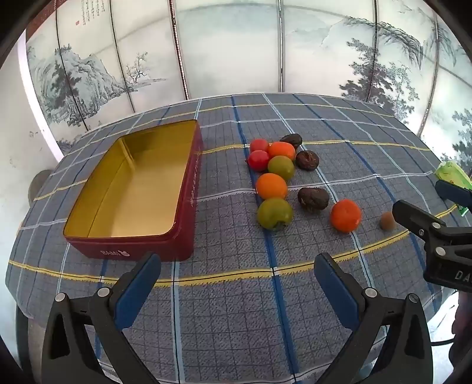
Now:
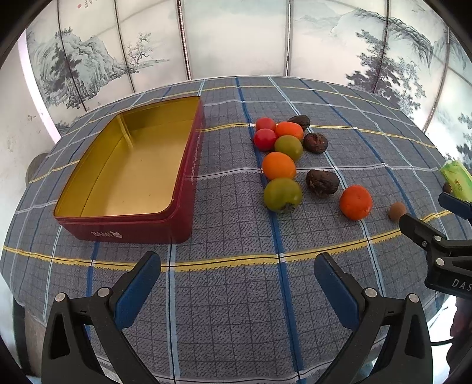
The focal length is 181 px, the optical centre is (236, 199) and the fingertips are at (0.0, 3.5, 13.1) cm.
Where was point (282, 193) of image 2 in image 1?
[274, 213]
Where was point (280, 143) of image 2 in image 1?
[273, 164]
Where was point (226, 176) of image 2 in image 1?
[224, 197]
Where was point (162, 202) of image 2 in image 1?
[165, 224]
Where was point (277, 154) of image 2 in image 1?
[270, 175]
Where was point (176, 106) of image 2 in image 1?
[175, 129]
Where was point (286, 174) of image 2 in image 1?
[278, 194]
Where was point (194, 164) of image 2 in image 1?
[194, 187]
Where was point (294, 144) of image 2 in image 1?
[286, 163]
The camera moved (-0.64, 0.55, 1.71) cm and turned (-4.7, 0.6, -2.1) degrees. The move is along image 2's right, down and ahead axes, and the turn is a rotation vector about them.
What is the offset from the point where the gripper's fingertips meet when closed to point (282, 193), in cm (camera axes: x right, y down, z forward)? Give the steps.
Match in image 1: (274, 213)
Lens distortion: too large to triangulate
Estimated depth ≈ 16.1 cm
Right of the camera = (x - centre x) * depth / focal length = (282 - 236) * 16.1 / 181 = 4.1 cm
Down from the camera = (y - centre y) * depth / focal length = (193 - 199) * 16.1 / 181 = -0.5 cm
Offset = (right, down, depth) - fingertips = (4.1, -0.5, 16.1) - (0.0, 3.5, 13.1) = (4.1, -4.0, 3.0) cm
Between the fingers? no
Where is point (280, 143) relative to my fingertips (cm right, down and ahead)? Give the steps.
Match in image 1: (273, 164)
Lens distortion: small
Without the rotation = (273, 164) rotated by (4.7, -0.6, 2.1) degrees = (273, 150)
Shift in x = 273 - 280 = -7 px, too small to triangulate
Estimated depth ≈ 20.7 cm
Right of the camera ≈ 5.4 cm
Down from the camera ≈ -6.8 cm
Offset = (right, down, depth) - fingertips = (5.4, -6.8, 20.7) - (0.0, 3.5, 13.1) = (5.4, -10.3, 7.6) cm
Between the fingers? no
